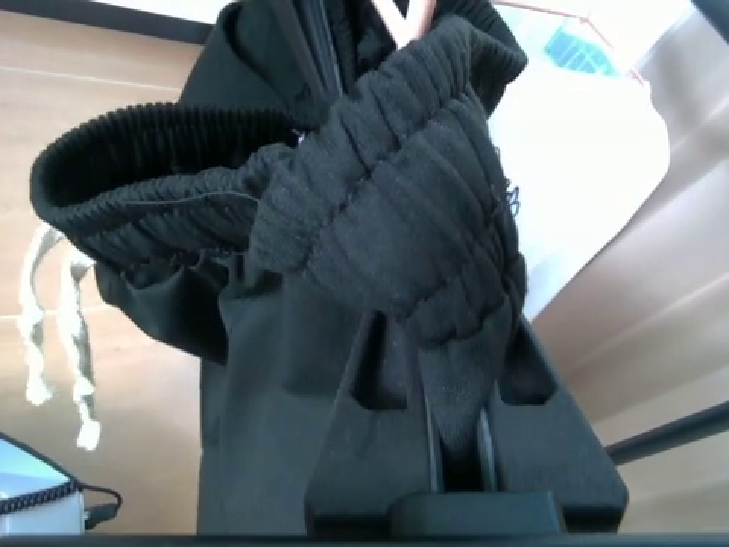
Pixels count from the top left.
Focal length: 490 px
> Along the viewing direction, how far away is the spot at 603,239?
26.4 inches or so.
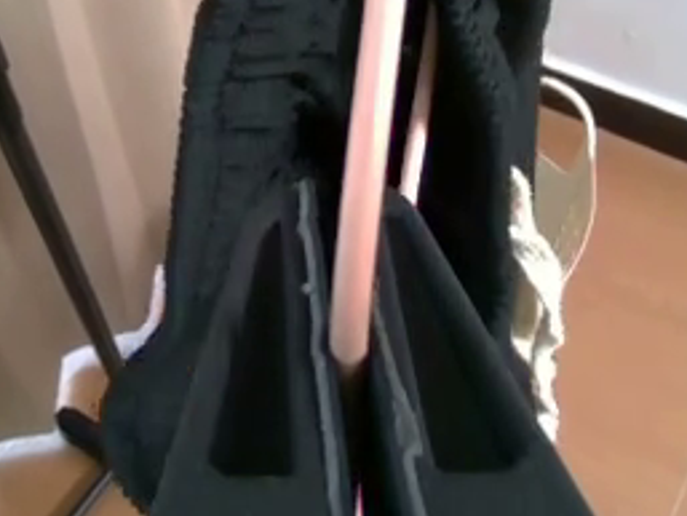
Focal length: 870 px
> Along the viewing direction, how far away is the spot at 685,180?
61.5 inches or so.
